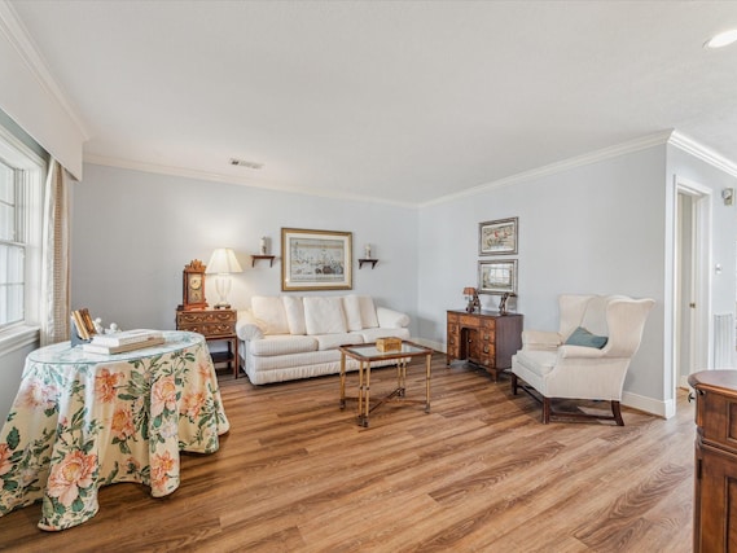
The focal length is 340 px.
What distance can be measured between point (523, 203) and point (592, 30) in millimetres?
2627

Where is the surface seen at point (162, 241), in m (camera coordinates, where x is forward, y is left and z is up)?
(3.92, 2.47, 0.42)

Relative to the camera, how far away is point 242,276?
4466 mm

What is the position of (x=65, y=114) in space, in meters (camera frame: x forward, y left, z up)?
(2.46, 2.33, 1.24)

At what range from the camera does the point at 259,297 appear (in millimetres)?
4418

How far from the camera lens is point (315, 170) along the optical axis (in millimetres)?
4074

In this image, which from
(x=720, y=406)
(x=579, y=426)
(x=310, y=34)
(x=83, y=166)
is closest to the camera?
(x=720, y=406)

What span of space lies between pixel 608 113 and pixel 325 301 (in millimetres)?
3517

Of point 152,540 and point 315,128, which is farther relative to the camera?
point 315,128

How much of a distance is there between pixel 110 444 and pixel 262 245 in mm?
2971

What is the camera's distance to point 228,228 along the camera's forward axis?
4329mm

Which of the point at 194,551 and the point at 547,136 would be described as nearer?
the point at 194,551

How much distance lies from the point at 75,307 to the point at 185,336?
2083 mm

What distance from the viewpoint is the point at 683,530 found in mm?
1748

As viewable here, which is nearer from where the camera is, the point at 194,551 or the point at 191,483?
the point at 194,551

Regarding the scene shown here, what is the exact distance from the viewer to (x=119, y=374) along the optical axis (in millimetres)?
1768

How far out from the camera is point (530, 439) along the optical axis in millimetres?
2627

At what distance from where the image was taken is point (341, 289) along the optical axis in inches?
205

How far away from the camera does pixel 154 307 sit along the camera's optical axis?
152 inches

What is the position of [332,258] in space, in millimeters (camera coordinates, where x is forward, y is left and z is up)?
(5143, 570, 277)

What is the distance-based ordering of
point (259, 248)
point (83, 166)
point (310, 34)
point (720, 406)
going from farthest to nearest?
1. point (259, 248)
2. point (83, 166)
3. point (310, 34)
4. point (720, 406)

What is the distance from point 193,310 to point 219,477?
2.22m

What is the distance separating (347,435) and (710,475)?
200 centimetres
